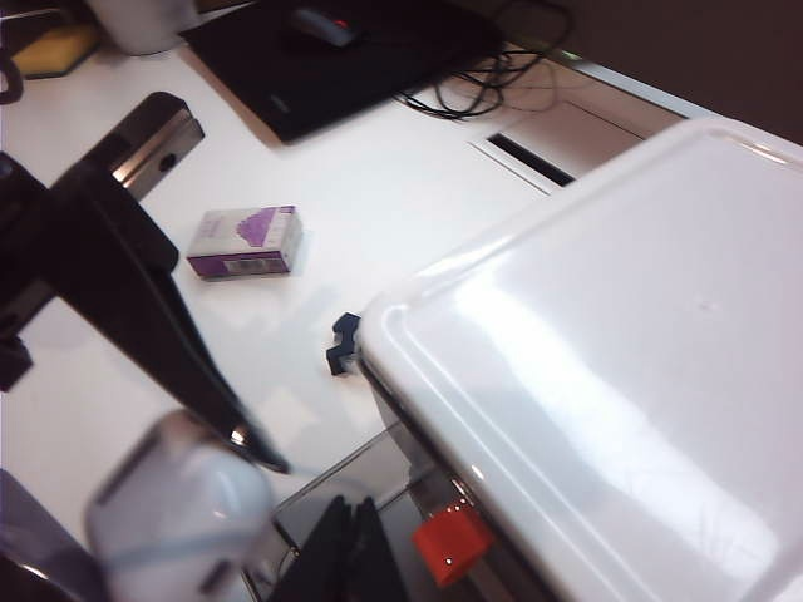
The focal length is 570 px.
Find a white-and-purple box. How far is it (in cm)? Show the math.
Pixel: (239, 241)
Opposite edges: (191, 246), (300, 238)
Size in the image = √((300 − 191)² + (246 − 238)²) = 109 px
Real size ≈ 8.1 cm
Depth = focal length × real size / size in the image = 570 × 8.1 / 109 = 42.4 cm
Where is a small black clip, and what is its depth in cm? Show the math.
Pixel: (341, 350)
Opposite edges: (334, 373), (350, 314)
Size in the image = √((350 − 334)² + (373 − 314)²) = 61 px
Real size ≈ 4.0 cm
Depth = focal length × real size / size in the image = 570 × 4.0 / 61 = 37.4 cm
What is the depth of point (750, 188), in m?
0.193
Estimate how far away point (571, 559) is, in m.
0.122
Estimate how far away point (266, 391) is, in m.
0.362
